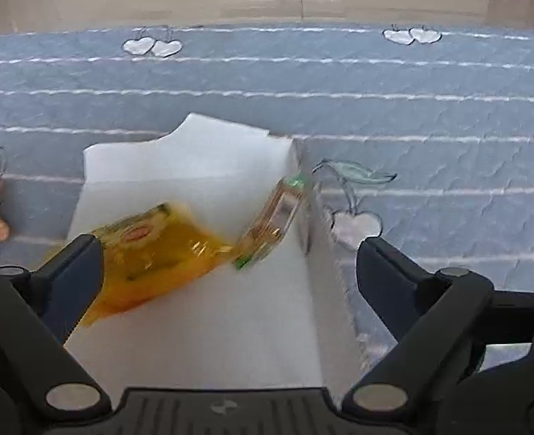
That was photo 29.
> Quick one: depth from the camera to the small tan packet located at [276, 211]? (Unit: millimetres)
roughly 320 mm
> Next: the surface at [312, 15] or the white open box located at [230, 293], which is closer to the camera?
the white open box located at [230, 293]
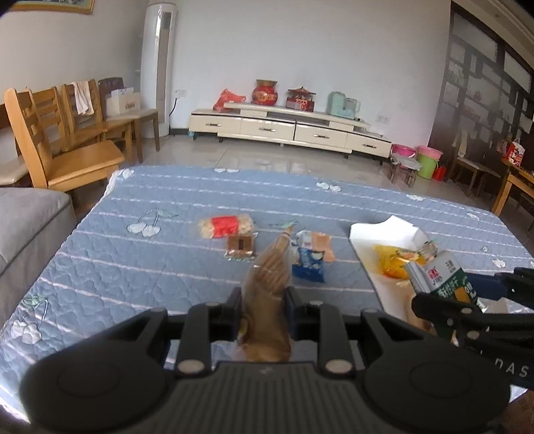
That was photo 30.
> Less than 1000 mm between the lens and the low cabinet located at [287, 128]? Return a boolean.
false
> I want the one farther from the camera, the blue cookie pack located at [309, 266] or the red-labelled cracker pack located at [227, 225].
the red-labelled cracker pack
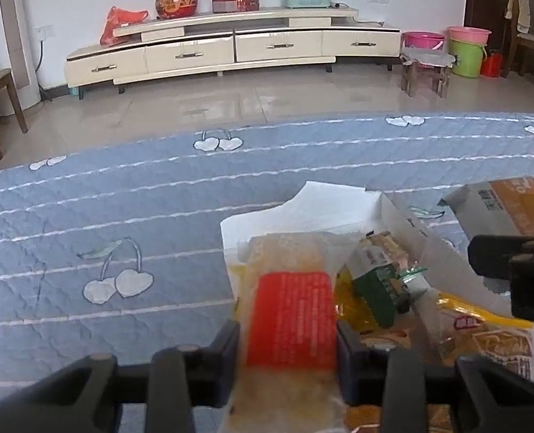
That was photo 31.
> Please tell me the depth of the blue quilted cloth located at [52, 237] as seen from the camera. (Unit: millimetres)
roughly 376 mm
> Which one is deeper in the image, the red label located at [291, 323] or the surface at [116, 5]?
the surface at [116, 5]
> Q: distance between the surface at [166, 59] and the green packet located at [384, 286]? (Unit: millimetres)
roughly 2368 mm
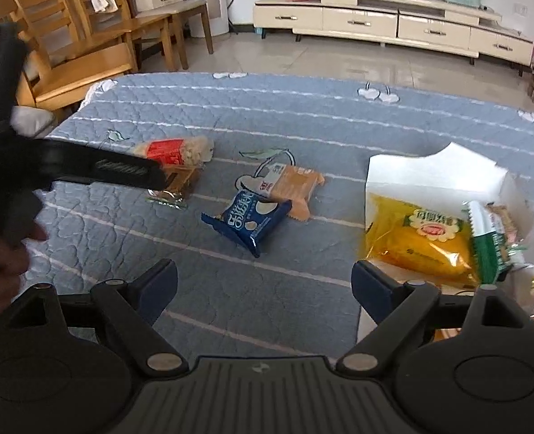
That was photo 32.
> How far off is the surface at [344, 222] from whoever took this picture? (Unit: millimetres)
roughly 286 mm
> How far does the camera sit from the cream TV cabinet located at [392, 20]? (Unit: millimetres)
roughly 1931 mm
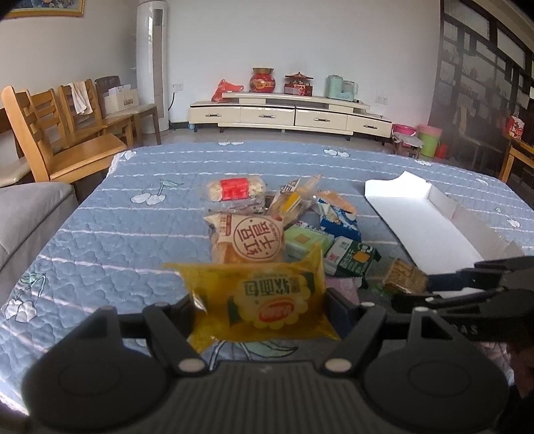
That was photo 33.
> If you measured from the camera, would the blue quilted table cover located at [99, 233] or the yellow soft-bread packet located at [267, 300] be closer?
the yellow soft-bread packet
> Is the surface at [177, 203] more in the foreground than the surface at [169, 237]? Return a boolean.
false
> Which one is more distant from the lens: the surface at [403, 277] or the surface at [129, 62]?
the surface at [129, 62]
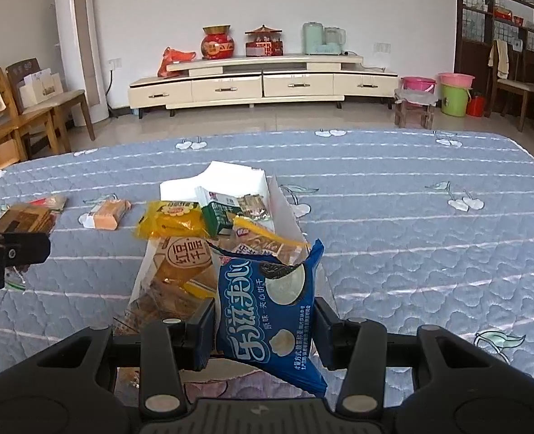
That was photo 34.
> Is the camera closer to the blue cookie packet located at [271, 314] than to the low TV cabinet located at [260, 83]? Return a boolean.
true
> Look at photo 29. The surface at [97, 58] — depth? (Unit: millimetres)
roughly 467 mm
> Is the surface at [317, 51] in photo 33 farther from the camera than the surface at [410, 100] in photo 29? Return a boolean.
true
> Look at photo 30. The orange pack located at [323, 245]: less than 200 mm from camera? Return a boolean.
false
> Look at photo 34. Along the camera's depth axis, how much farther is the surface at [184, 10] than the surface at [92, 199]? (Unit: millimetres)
roughly 1719 mm
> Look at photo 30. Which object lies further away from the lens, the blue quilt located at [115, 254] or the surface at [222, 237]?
the surface at [222, 237]
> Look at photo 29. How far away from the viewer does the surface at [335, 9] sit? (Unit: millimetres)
roughly 1741 mm
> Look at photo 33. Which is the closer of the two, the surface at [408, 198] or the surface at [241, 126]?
the surface at [408, 198]
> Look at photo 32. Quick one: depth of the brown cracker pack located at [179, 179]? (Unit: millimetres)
roughly 312 mm
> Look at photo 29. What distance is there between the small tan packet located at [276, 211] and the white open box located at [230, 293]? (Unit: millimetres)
roughly 65 mm
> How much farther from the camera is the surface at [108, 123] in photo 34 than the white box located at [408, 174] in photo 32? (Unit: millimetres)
2202 mm
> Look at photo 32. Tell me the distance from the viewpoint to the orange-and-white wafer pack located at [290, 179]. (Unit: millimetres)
roughly 318 mm
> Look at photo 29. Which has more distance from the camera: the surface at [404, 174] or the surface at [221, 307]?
the surface at [404, 174]
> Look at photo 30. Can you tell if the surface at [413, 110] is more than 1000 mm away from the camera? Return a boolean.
true
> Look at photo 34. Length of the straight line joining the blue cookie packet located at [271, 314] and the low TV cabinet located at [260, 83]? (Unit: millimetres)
roughly 2545 mm
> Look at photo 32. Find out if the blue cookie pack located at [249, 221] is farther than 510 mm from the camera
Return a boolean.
false
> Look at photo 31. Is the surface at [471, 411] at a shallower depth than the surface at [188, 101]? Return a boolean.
true
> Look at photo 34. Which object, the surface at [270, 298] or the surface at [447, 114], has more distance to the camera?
the surface at [447, 114]
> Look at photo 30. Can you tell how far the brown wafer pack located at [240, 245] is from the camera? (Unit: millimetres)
roughly 363 mm
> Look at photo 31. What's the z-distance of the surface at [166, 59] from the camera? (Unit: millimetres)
roughly 2264 mm
